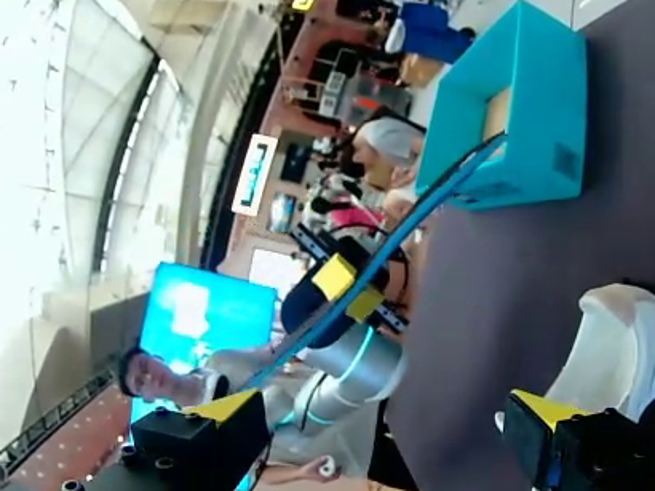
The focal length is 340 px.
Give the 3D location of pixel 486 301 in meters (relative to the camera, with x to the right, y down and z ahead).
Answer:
(0.289, 0.101, 0.561)

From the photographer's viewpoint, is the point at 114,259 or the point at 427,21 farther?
the point at 114,259

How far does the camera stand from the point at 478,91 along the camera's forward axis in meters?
0.68

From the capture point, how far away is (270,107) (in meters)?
6.77

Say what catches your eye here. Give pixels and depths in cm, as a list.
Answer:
- shoe (622, 344): 18.2 cm

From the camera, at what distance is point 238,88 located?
655.1 cm

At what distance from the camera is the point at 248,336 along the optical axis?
1519 mm

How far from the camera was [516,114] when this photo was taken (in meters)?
0.35

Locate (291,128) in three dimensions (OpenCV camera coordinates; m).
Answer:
(-0.818, -2.462, 6.836)

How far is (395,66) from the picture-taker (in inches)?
211.79

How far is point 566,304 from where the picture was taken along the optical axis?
353 mm

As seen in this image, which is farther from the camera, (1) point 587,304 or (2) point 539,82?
(2) point 539,82

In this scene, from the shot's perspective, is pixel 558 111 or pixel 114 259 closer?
pixel 558 111

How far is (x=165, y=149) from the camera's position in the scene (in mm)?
5666

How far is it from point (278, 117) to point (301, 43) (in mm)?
1649

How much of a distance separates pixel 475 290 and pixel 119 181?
20.324 feet

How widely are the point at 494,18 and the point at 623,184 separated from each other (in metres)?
3.33

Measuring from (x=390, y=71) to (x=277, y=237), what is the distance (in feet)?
12.56
